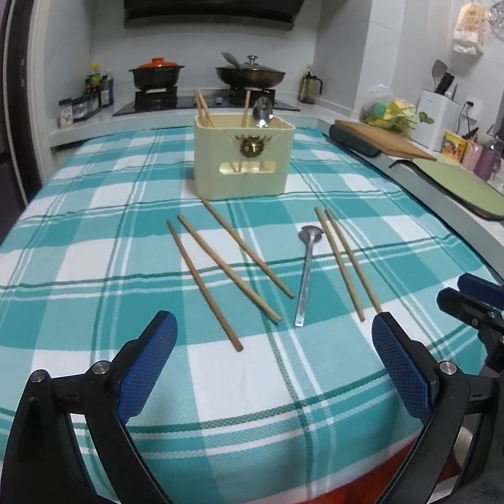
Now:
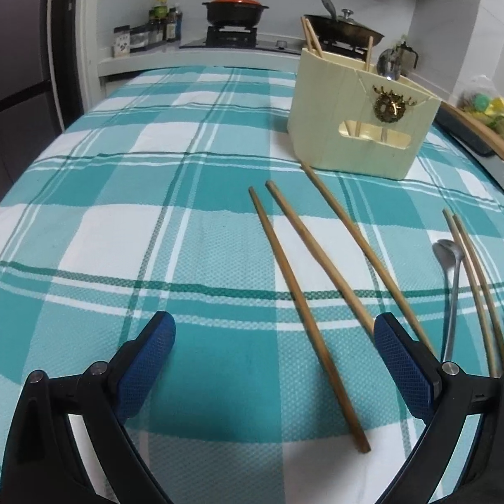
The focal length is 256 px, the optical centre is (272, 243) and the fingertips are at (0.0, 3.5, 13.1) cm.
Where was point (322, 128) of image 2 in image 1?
[209, 172]
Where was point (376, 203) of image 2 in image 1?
[253, 214]
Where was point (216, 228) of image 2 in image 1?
[147, 245]
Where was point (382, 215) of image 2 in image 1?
[257, 220]
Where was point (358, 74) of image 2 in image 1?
[223, 131]
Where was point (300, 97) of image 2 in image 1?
[196, 153]
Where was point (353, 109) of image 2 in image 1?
[226, 155]
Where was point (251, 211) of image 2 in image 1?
[168, 233]
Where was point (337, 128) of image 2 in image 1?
[218, 170]
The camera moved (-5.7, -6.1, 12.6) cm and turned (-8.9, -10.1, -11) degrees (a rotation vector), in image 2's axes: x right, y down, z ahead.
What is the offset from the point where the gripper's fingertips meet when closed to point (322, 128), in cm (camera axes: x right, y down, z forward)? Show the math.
Same point in image 1: (209, 172)
Lens distortion: too large to triangulate
Depth ≈ 24.6 cm
Right of the camera ≈ 5.2 cm
Down from the camera ≈ -12.1 cm
Offset = (right, down, depth) − fingertips = (5.2, -12.1, 24.6) − (0.0, 3.5, 13.1) = (5.2, -15.6, 11.5) cm
If I closed now, would that point be between the fingertips? no
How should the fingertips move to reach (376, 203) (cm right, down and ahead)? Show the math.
Same point in image 1: (253, 214)
Lens distortion: too large to triangulate
Depth ≈ 25.5 cm
Right of the camera ≈ 11.1 cm
Down from the camera ≈ -4.3 cm
Offset = (right, down, depth) − fingertips = (11.1, -4.3, 25.5) − (0.0, 3.5, 13.1) = (11.1, -7.8, 12.4) cm
If I closed now, would that point be between the fingertips? no
